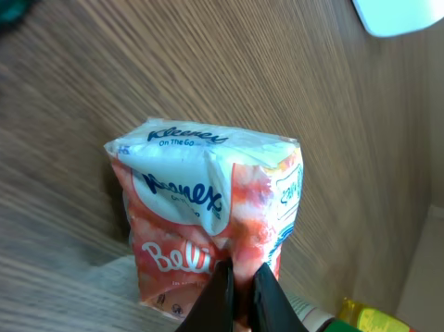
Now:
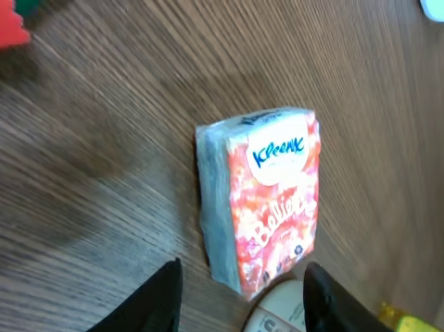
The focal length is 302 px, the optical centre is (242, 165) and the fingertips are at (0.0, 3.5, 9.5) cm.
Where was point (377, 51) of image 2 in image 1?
[323, 62]
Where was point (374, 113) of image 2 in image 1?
[323, 119]
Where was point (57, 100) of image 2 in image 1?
[11, 115]
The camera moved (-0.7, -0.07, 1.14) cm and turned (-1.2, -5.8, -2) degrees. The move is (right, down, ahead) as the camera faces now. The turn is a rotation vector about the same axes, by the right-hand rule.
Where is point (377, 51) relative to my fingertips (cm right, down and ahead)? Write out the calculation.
In image 1: (323, 62)
Lens distortion: small
Without the rotation = (323, 62) rotated by (1.2, 5.8, 2) degrees = (361, 55)
Disparity in x = 361 - 377 = -16 px
Pixels from centre = 361 - 242 = 119 px
Depth = (focal length · move right - pixels from centre · move ahead) / disparity = (302 · (-0.7) - 119 · 1.14) / (-16) = (-211.4 - 135.66) / (-16) = -347.06 / (-16) = 21.7 cm
Right of the camera = (x - centre x) · depth / focal length = (377 - 242) · 21.7 / 302 = 9.7 cm
Down from the camera = (y - centre y) · depth / focal length = (51 - 165) · 21.7 / 302 = -8.2 cm
Offset = (right, down, depth) - fingertips = (9.7, -8.2, 21.7) - (0.0, 3.5, 9.5) = (9.7, -11.7, 12.2) cm
Between the fingers? no
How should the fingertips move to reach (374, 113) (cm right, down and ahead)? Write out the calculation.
In image 1: (323, 119)
Lens distortion: small
Without the rotation = (323, 119) rotated by (1.2, 5.8, 2) degrees = (359, 114)
Disparity in x = 359 - 374 = -15 px
Pixels from centre = 359 - 242 = 117 px
Depth = (focal length · move right - pixels from centre · move ahead) / disparity = (302 · (-0.7) - 117 · 1.14) / (-15) = (-211.4 - 133.38) / (-15) = -344.78 / (-15) = 23.0 cm
Right of the camera = (x - centre x) · depth / focal length = (374 - 242) · 23.0 / 302 = 10.1 cm
Down from the camera = (y - centre y) · depth / focal length = (113 - 165) · 23.0 / 302 = -4.0 cm
Offset = (right, down, depth) - fingertips = (10.1, -4.0, 23.0) - (0.0, 3.5, 9.5) = (10.1, -7.5, 13.5) cm
Between the fingers? no
